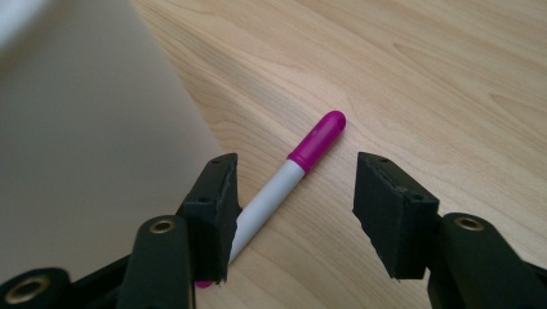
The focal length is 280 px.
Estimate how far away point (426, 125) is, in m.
0.185
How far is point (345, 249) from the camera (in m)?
0.161
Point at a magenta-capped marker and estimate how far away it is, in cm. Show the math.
Location: (327, 130)
Edge pixels: (310, 131), (328, 146)
Size in pixels = √((328 − 310)² + (146 − 131)²) = 23 px
Physical size ≈ 1.5 cm
Depth = focal length × physical size / size in pixels = 280 × 1.5 / 23 = 18.3 cm
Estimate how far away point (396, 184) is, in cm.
7.7
